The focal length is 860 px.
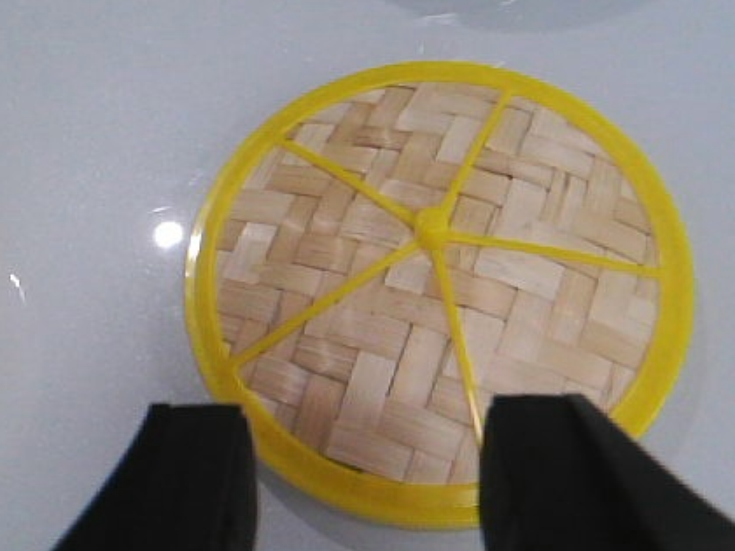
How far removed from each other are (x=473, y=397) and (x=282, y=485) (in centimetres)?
8.7

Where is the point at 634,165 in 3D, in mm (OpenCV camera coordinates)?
(122, -51, 396)

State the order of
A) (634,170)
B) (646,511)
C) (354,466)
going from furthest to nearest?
(634,170) → (354,466) → (646,511)

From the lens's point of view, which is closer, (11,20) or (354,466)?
(354,466)

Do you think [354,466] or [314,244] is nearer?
[354,466]

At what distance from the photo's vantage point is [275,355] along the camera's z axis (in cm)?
35.8

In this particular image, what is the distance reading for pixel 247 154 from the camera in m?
0.408

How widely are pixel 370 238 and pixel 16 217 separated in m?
0.182

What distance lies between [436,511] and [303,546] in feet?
0.184

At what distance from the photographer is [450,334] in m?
0.348

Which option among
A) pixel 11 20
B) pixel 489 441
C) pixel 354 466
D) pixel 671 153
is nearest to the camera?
pixel 489 441

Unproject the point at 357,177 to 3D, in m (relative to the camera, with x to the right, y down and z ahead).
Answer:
(-0.004, -0.044, 0.384)

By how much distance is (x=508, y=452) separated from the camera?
9.8cm

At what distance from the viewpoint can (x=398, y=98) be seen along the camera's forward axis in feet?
1.355

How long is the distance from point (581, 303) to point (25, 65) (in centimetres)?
32.0

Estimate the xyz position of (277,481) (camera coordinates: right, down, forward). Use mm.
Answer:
(-37, 84, 359)

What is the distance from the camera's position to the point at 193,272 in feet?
1.258

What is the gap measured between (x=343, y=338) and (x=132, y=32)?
0.764 ft

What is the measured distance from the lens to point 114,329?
393 millimetres

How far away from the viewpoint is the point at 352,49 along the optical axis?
1.509 ft

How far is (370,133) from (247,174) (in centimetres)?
6.1

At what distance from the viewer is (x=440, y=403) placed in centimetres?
34.2

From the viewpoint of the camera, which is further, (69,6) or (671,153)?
(69,6)
